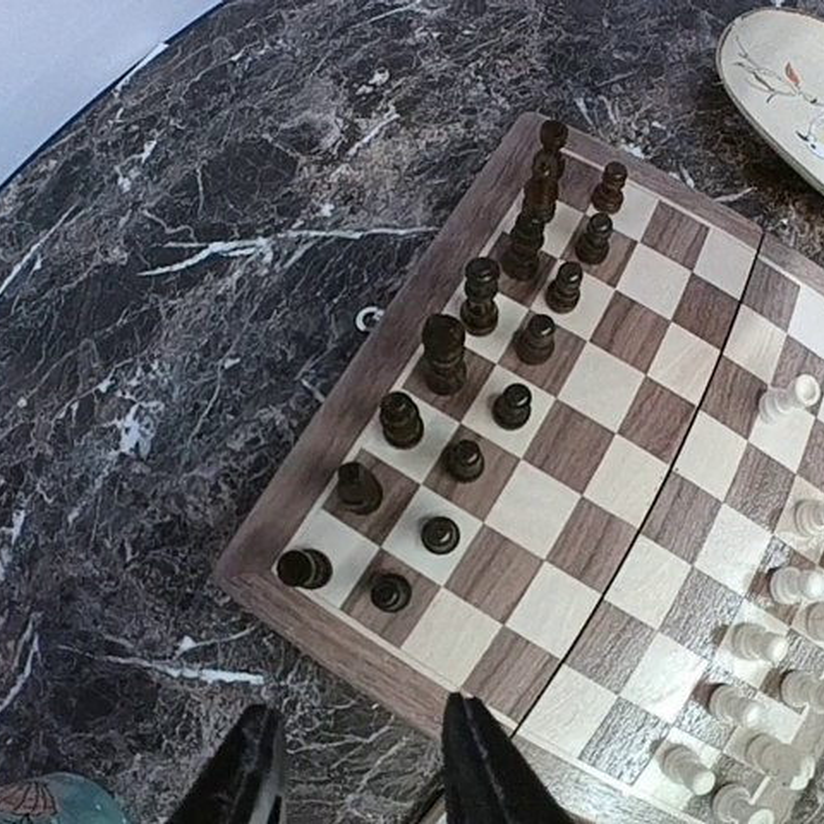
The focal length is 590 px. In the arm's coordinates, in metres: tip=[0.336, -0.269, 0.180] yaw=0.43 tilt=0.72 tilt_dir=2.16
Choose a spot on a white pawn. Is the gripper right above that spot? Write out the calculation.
White pawn: at (780, 402)
Spot straight below the gripper: (410, 647)
Error right in the picture ≈ 0.173 m
Error up in the picture ≈ 0.089 m
Picture right, in the arm's axes = (cos(yaw), sin(yaw)) = (cos(0.43), sin(0.43)) = (0.909, 0.417)
Picture up, in the arm's axes = (-sin(yaw), cos(yaw)) = (-0.417, 0.909)
Move = error right × picture right + error up × picture up = 0.173 × (0.909, 0.417) + 0.089 × (-0.417, 0.909) = (0.120, 0.153) m
Target = tip + move = (0.336, -0.269) + (0.120, 0.153) = (0.456, -0.116) m
Length of the move = √(0.120² + 0.153²) = 0.194 m
Lined up (within 0.02 m)? 0.194 ≥ 0.02, so no
